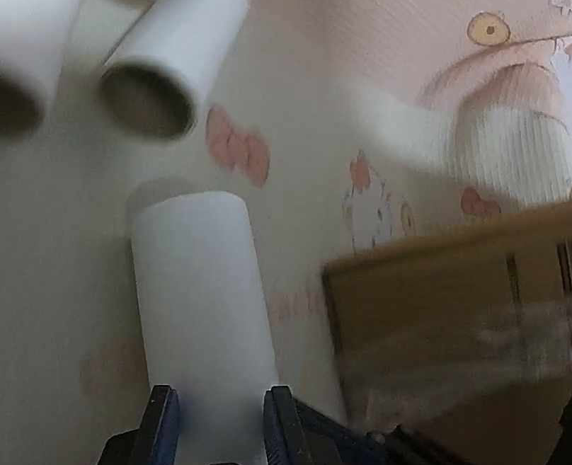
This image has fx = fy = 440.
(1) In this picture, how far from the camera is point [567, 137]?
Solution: 46.4 cm
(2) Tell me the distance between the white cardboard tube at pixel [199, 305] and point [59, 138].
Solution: 7.8 cm
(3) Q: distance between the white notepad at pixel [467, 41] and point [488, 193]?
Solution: I'd need a view that shows the white notepad, and this one doesn't.
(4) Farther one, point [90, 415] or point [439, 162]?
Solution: Point [439, 162]
